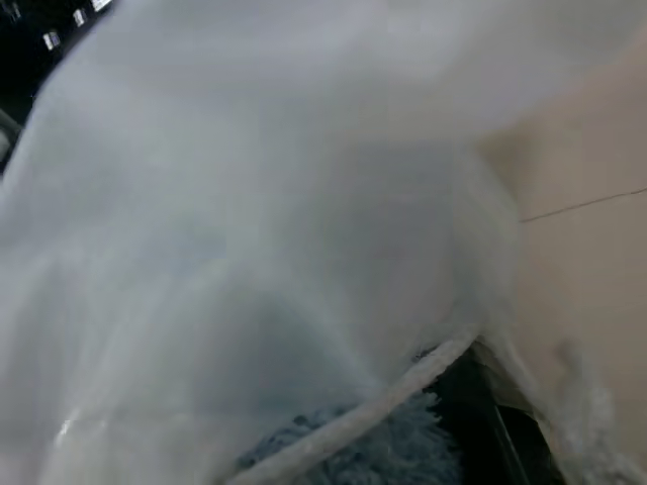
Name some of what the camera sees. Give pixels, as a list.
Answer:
- towel (355, 449)
- cord (384, 399)

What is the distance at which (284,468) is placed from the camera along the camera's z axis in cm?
6.0
